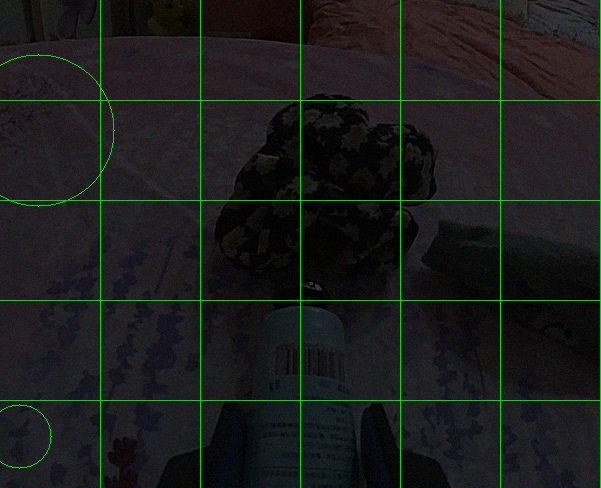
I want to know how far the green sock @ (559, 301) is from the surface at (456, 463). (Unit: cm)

Approximately 6.7 centimeters.

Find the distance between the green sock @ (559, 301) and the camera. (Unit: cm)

Approximately 14.3 centimeters.

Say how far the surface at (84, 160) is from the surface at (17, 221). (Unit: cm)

Approximately 4.9 centimeters.

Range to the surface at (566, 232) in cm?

Approximately 21.3 centimeters.

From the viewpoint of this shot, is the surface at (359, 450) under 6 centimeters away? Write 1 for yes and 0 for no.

0

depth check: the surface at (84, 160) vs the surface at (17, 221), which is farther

The surface at (84, 160).

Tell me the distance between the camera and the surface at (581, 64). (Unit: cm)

Approximately 144.4 centimeters.

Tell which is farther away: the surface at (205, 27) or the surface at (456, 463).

The surface at (205, 27).

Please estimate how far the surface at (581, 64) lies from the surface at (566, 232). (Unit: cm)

Approximately 168.3 centimeters.

